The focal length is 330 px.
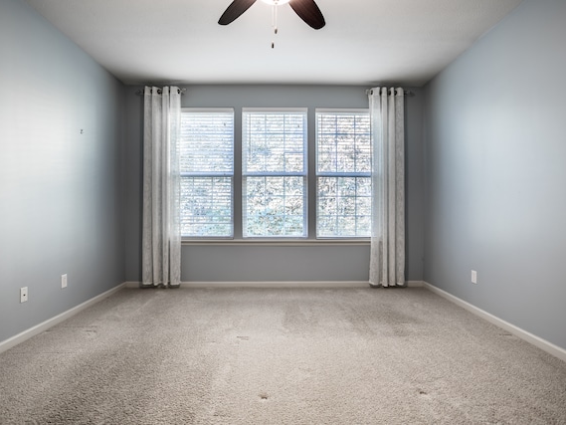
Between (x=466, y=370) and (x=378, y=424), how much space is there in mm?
881

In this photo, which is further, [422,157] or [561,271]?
[422,157]

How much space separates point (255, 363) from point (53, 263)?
6.81 feet

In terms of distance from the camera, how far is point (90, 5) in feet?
8.70

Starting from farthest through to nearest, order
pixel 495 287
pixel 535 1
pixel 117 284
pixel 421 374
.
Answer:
pixel 117 284 → pixel 495 287 → pixel 535 1 → pixel 421 374

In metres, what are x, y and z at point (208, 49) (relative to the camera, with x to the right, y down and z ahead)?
(-0.76, -1.66, 3.37)

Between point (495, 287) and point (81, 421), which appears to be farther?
point (495, 287)

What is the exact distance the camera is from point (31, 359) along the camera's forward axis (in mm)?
2221

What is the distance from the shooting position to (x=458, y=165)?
361 cm

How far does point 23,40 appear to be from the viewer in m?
2.58

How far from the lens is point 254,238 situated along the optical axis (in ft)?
14.3

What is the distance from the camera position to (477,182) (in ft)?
10.7

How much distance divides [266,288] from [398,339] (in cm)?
203

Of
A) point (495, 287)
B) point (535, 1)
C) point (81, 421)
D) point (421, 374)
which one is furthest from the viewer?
point (495, 287)

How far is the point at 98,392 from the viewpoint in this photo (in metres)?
1.81

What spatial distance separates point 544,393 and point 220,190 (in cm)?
364

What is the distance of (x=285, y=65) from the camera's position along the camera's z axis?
12.3 ft

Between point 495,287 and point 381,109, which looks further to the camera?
point 381,109

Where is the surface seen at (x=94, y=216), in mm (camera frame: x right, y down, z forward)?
(-2071, 43, 3623)

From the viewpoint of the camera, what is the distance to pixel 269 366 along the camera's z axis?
7.00 feet

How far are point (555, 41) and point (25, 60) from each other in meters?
3.94

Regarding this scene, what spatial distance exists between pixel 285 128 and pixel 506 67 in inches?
95.8

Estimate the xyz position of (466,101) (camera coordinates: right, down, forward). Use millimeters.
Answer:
(1902, -1158, 3456)
